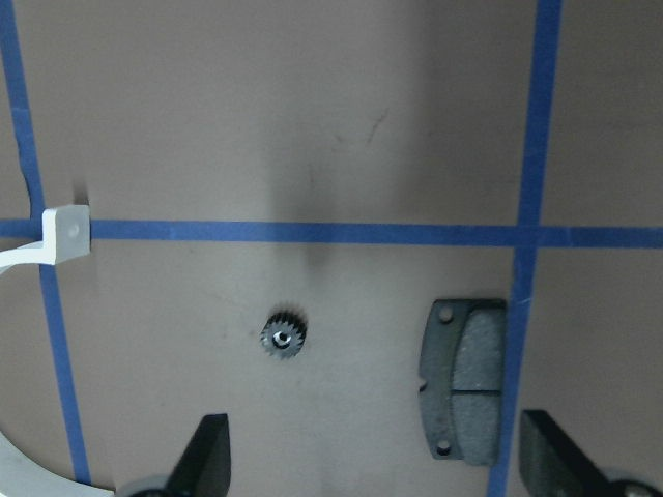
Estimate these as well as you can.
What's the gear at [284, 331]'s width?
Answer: 2.3 centimeters.
